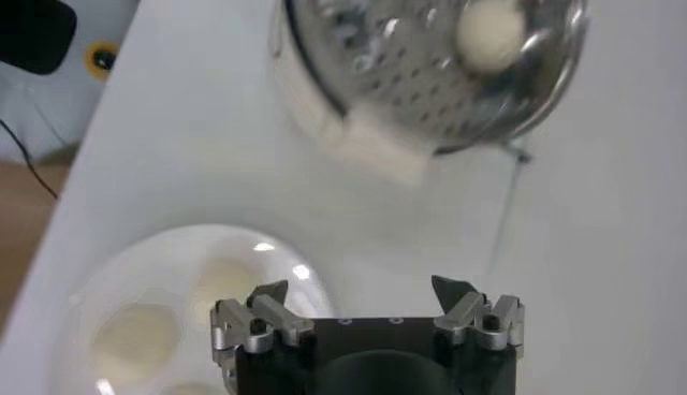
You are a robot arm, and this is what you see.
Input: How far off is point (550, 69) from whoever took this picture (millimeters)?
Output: The depth is 365 millimeters.
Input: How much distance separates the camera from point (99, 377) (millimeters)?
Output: Point (99, 377) sits about 393 millimeters away.
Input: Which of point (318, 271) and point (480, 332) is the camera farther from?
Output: Looks like point (318, 271).
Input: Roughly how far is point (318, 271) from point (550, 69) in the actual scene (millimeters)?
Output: Just about 363 millimeters.
